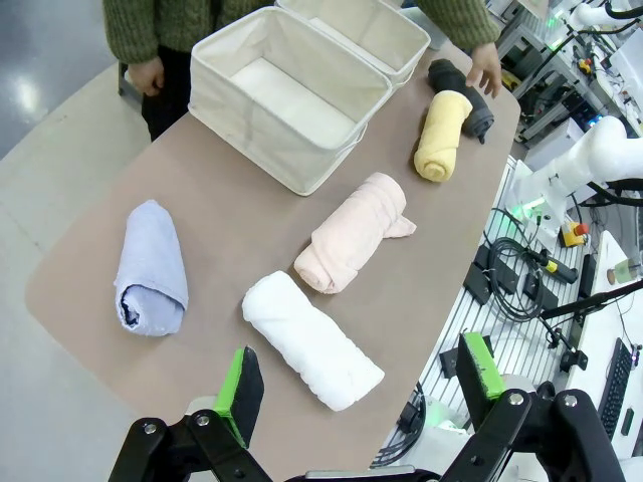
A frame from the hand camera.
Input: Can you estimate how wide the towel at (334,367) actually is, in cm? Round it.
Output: 8
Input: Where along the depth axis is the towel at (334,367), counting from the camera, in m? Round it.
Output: 0.46
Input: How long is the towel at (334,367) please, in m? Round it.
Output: 0.21
